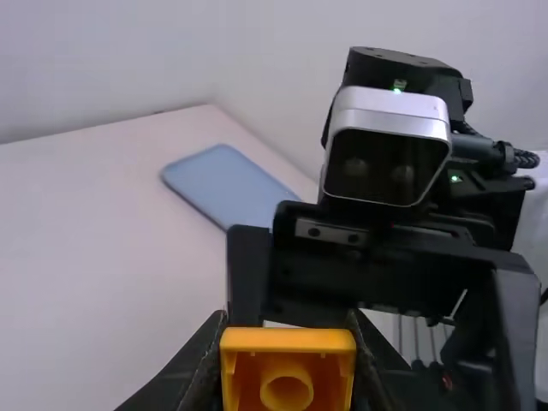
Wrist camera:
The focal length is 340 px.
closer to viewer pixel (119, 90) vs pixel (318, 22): pixel (119, 90)
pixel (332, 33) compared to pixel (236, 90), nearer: pixel (332, 33)
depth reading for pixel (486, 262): 144 millimetres
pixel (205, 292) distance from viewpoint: 458 millimetres
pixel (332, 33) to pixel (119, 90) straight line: 490 millimetres
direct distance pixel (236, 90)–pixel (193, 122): 176 millimetres
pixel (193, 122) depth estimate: 812 millimetres
